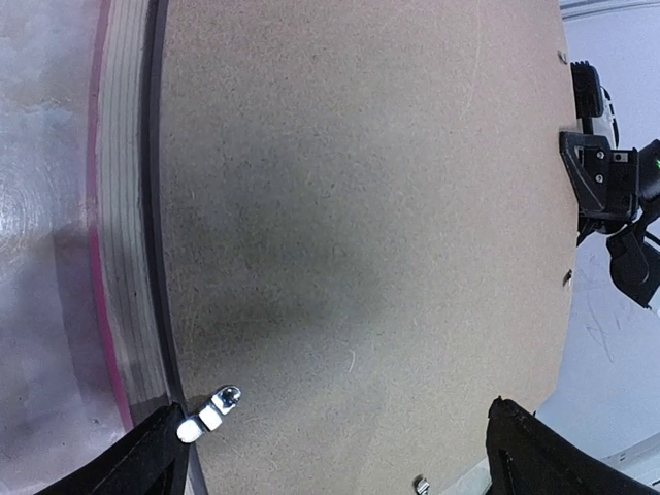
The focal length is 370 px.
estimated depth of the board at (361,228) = 130 millimetres
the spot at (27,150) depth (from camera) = 86 millimetres
